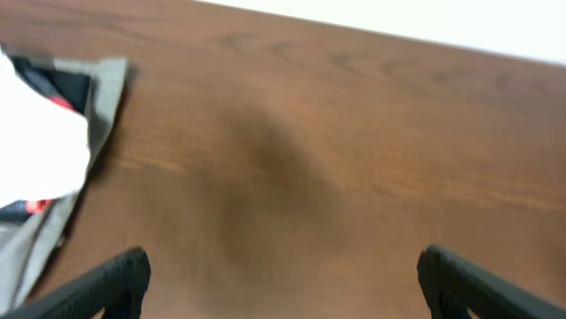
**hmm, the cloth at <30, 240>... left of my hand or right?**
left

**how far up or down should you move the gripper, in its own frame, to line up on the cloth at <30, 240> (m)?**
0.117 meters down

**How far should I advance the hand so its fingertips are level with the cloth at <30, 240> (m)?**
approx. 0.140 meters

